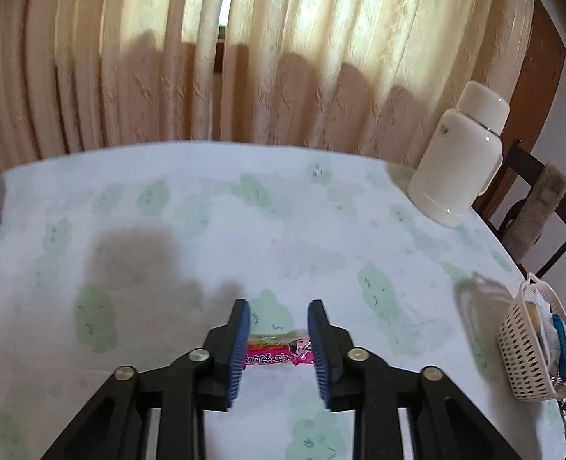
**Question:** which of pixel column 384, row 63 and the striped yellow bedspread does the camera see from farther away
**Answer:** No striped yellow bedspread in this image.

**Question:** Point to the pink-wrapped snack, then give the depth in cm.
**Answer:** column 277, row 353, 16.3 cm

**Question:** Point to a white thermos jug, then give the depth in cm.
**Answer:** column 461, row 155, 30.5 cm

